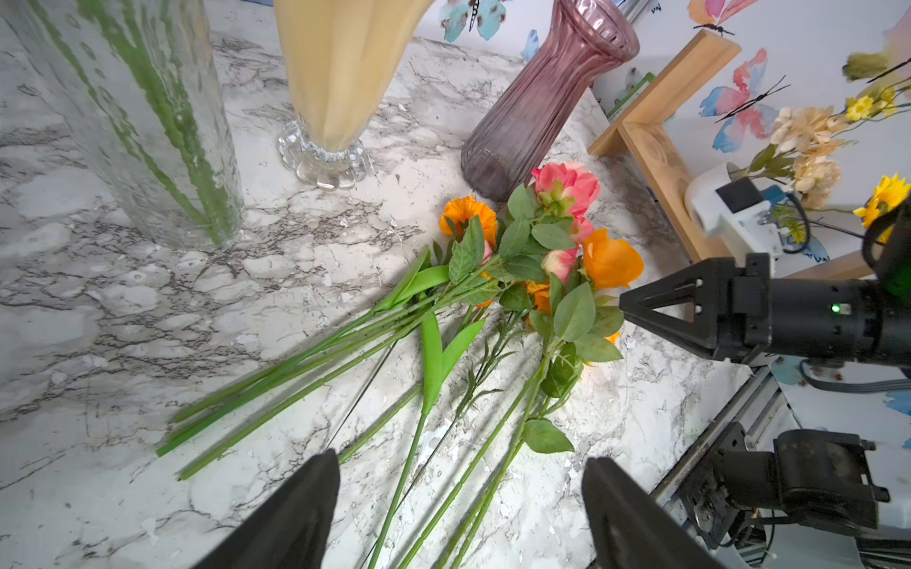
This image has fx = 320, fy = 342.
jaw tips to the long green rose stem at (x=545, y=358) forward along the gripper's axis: 221 mm
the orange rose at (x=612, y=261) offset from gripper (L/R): Right 167 mm
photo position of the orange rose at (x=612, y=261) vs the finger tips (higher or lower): Higher
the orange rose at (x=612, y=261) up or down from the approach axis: Down
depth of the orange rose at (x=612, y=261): 349 mm
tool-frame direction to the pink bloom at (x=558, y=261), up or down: Down
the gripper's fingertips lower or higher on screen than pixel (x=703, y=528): Higher
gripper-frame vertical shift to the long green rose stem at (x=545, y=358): Down 135 mm
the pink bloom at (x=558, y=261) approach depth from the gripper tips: 272 mm
